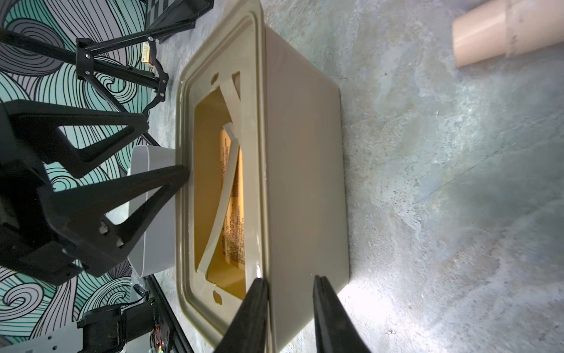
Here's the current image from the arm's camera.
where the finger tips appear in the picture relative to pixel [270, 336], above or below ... above
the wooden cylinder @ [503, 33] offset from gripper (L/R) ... right 102 mm
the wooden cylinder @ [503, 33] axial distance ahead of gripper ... 50 mm
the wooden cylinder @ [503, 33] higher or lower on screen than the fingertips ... higher
